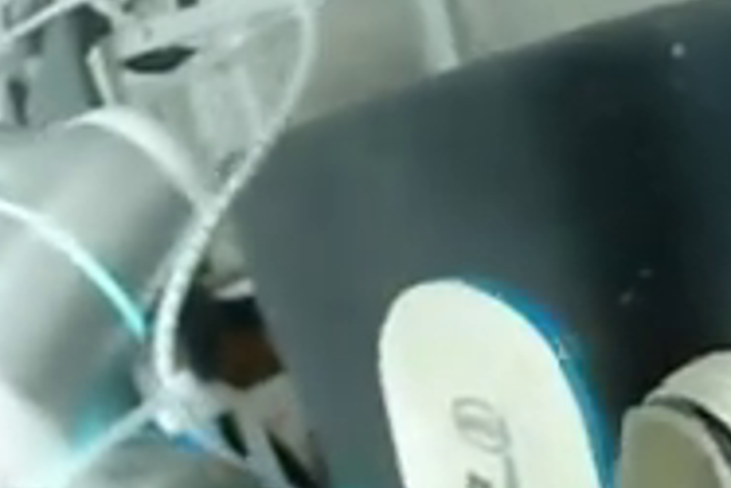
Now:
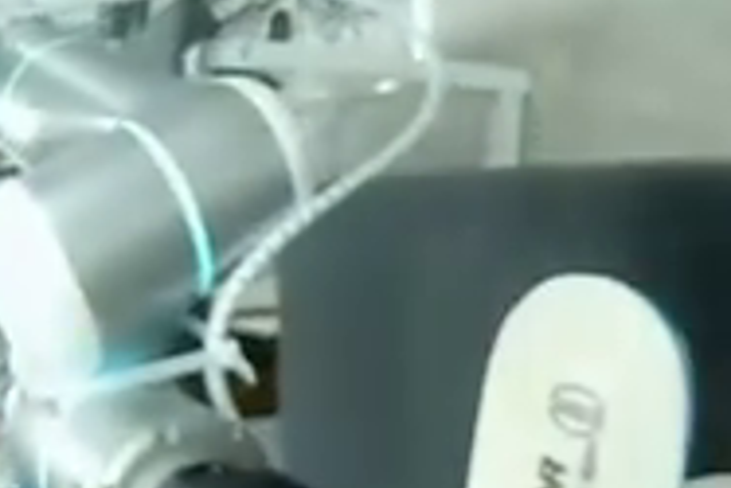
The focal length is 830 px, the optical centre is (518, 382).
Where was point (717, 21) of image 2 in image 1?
out of view
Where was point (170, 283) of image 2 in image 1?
[102, 340]
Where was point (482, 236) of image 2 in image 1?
[405, 160]
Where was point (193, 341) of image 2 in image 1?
[139, 393]
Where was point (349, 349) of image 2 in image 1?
[321, 296]
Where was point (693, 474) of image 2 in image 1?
[683, 357]
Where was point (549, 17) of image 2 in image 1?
out of view
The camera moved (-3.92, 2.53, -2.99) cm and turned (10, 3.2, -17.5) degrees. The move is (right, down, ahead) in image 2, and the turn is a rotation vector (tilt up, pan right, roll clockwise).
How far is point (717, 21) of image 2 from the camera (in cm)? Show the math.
Match in image 1: out of view, so can't triangulate
Depth ≈ 120.6 cm
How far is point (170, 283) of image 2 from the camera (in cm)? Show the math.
Match in image 1: (102, 340)
Lens distortion: too large to triangulate
Depth ≈ 35.7 cm
